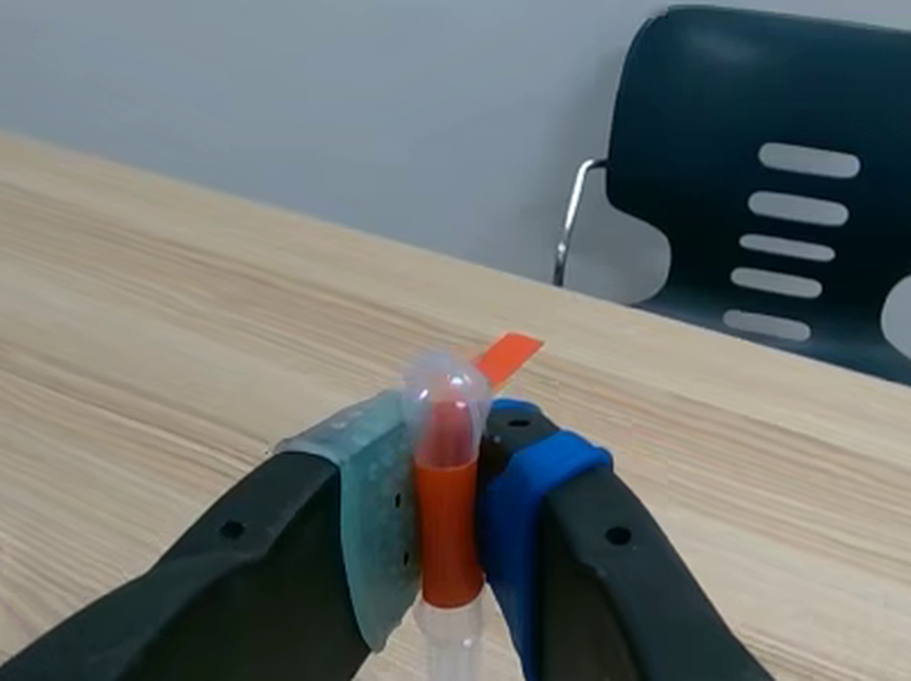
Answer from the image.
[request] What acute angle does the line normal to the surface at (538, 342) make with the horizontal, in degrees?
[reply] Around 90°
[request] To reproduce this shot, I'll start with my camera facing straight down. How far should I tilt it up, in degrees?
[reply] Around 62°
